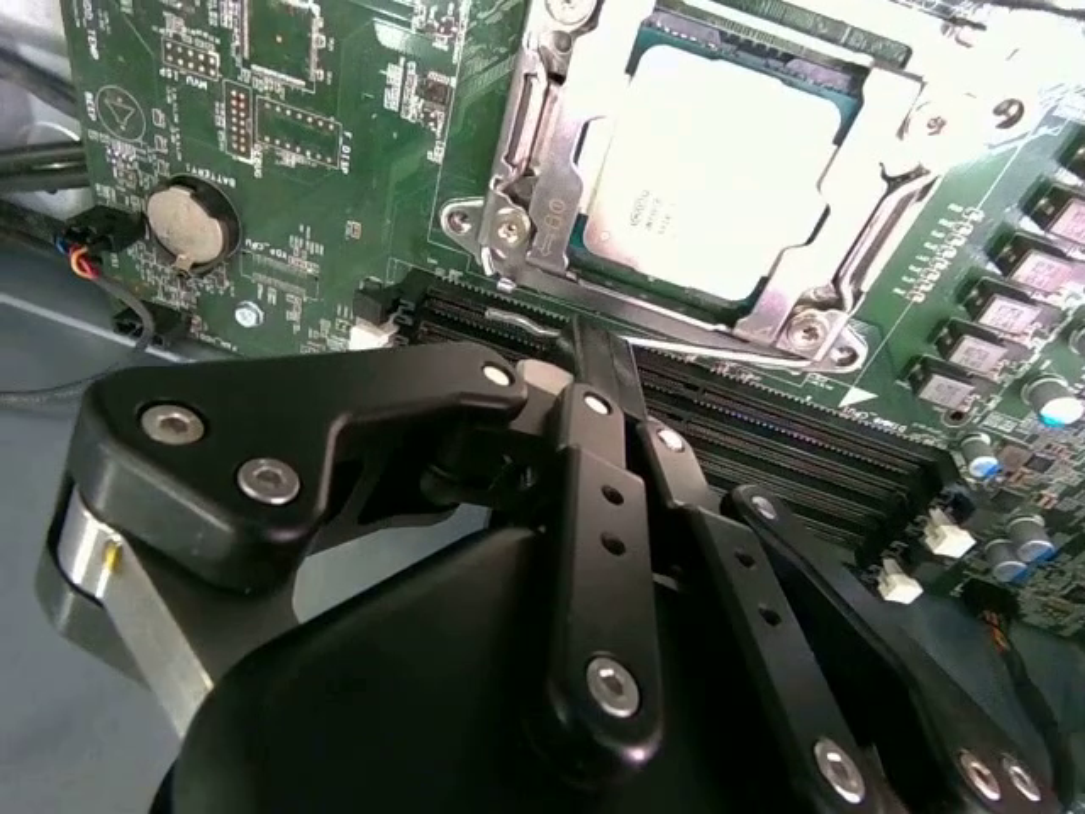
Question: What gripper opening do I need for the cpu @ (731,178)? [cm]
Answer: 4.5cm

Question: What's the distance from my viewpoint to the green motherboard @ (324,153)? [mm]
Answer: 154mm

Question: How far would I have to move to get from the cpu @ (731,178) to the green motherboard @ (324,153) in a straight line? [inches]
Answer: 3.6in

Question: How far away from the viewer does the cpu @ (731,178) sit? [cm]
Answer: 13.2cm

